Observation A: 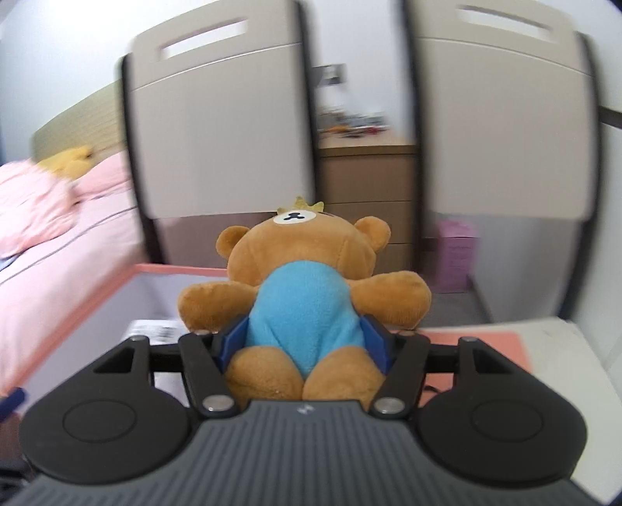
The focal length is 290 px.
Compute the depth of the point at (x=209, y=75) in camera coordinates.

Seen from the camera, the point at (x=209, y=75) lies at a depth of 34.2 centimeters.

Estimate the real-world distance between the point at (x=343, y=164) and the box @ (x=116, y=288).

Going straight from the point at (x=343, y=164) to the box @ (x=116, y=288) covers 63.9 centimeters.

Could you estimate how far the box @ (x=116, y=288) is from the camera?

In this image, the depth of the box @ (x=116, y=288) is roughly 39.9 centimeters.

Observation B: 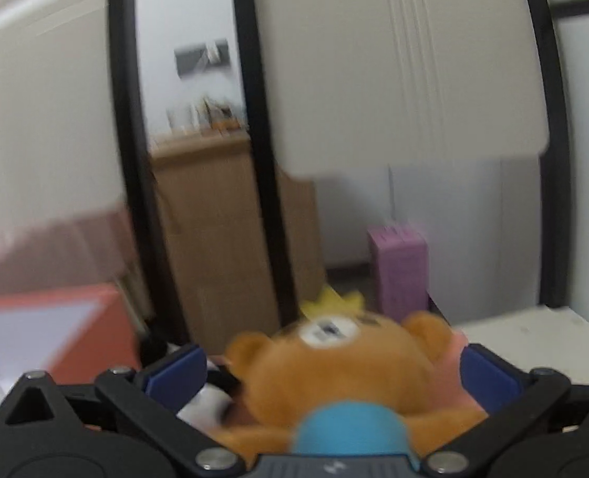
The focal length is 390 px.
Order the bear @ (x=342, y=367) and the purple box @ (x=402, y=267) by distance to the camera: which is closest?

Between the bear @ (x=342, y=367) and the purple box @ (x=402, y=267), the one that comes first in depth is the bear.

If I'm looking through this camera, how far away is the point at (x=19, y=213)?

The point at (x=19, y=213) has a depth from the camera of 38.2 centimeters.

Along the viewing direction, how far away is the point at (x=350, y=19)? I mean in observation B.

Along the camera's viewing axis, the point at (x=350, y=19) is 32.7 centimeters out.

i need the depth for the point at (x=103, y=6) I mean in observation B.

The camera sees the point at (x=103, y=6) at a depth of 32.8 centimeters.

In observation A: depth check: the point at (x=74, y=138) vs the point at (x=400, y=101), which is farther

Between the point at (x=74, y=138) and the point at (x=400, y=101), the more distant from the lens is the point at (x=74, y=138).

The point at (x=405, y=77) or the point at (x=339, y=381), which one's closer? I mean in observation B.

When the point at (x=339, y=381) and the point at (x=405, y=77) are compared by distance to the camera, the closer is the point at (x=339, y=381).

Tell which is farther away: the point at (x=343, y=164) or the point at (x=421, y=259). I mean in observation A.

When the point at (x=343, y=164) and the point at (x=421, y=259) are compared by camera distance, the farther is the point at (x=343, y=164).

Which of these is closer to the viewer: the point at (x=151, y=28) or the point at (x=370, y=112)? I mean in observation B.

Between the point at (x=151, y=28) and the point at (x=370, y=112), the one closer to the camera is the point at (x=370, y=112).

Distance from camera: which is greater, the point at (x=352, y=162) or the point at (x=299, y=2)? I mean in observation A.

Comparing how far the point at (x=352, y=162) and the point at (x=299, y=2) are from the camera, the farther is the point at (x=352, y=162).

